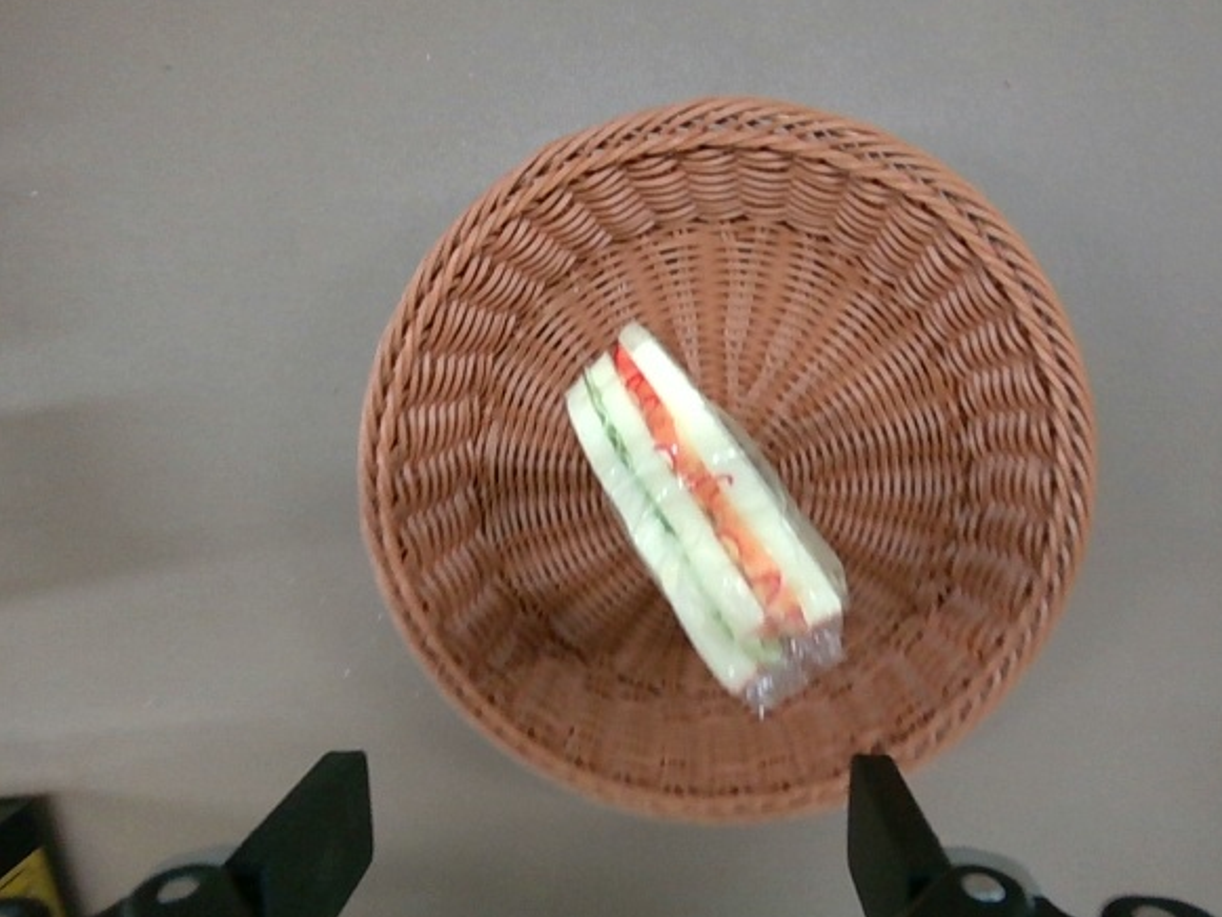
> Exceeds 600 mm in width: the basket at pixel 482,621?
Nope
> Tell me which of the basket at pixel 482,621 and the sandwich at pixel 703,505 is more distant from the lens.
I'd go with the basket.
